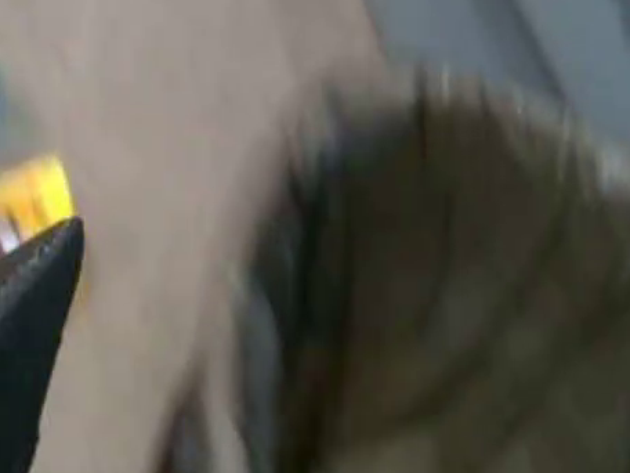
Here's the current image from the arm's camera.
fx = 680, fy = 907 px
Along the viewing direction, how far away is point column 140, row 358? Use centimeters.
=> 45.9 centimeters
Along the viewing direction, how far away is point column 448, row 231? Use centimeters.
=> 31.5 centimeters
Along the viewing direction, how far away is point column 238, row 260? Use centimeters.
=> 20.0 centimeters
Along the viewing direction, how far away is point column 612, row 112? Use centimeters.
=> 42.0 centimeters
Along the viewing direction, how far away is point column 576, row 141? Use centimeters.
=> 29.5 centimeters
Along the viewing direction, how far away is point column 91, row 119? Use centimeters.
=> 54.7 centimeters
